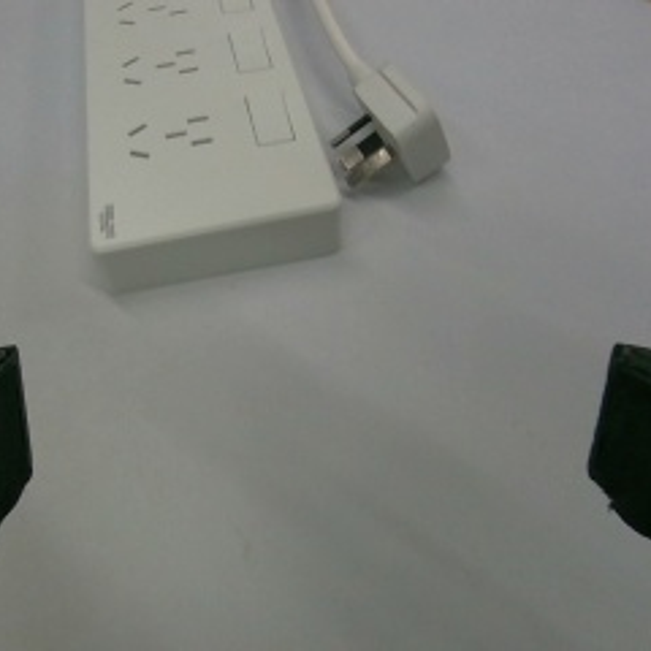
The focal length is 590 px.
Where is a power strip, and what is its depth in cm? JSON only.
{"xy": [212, 193], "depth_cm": 20.3}
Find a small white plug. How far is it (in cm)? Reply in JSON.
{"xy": [397, 134], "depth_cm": 20.4}
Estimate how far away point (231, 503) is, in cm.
17.2
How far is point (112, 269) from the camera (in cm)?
20.2
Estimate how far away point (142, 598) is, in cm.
16.0
